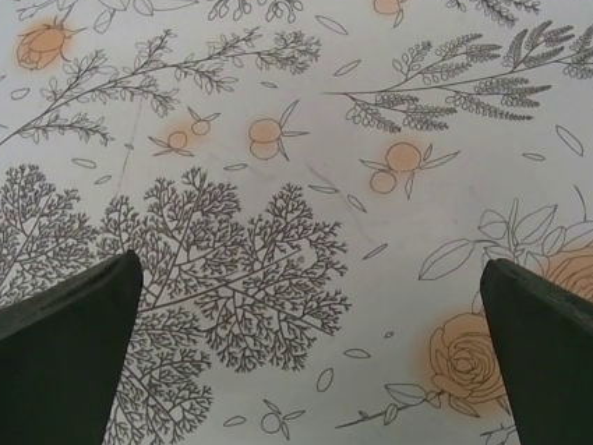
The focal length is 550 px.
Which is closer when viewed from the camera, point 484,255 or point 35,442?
point 35,442

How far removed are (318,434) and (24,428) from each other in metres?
0.089

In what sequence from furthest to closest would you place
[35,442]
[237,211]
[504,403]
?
[237,211]
[504,403]
[35,442]

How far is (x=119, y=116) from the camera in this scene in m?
0.194

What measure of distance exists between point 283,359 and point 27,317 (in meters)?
0.085

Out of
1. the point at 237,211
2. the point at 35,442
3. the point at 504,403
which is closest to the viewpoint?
the point at 35,442

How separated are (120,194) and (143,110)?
3.1 cm

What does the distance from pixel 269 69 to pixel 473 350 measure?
11.6cm

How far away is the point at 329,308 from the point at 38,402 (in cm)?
9.1

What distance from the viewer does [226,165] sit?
7.31 inches

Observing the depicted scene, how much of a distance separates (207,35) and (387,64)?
66 millimetres

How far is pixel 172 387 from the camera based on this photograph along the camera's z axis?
0.556 ft

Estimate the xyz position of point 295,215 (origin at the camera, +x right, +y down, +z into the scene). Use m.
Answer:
(0.000, -0.002, 0.179)

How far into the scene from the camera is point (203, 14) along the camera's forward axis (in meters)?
0.201

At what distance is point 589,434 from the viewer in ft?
0.299

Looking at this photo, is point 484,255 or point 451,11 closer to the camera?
point 484,255

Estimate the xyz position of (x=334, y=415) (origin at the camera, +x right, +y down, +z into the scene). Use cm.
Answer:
(1.1, 5.7, 16.3)

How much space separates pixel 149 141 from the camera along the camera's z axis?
7.50 inches

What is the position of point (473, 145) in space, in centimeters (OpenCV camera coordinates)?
(5.9, -2.6, 18.0)

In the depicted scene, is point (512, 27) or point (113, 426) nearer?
point (113, 426)

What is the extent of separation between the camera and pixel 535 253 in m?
0.170

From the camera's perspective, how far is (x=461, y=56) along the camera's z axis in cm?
18.8

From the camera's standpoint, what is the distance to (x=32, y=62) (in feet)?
0.664
